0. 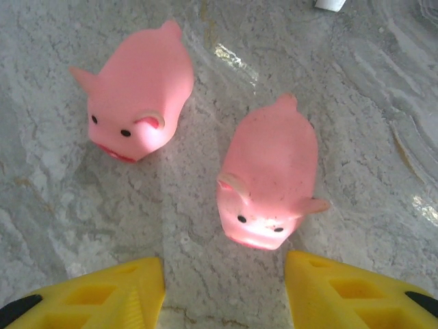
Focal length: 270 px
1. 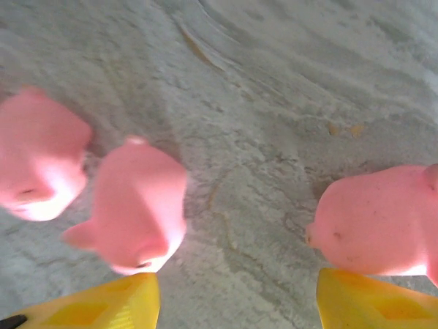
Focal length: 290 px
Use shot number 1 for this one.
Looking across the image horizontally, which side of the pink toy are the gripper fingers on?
left
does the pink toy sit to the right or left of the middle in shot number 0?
left
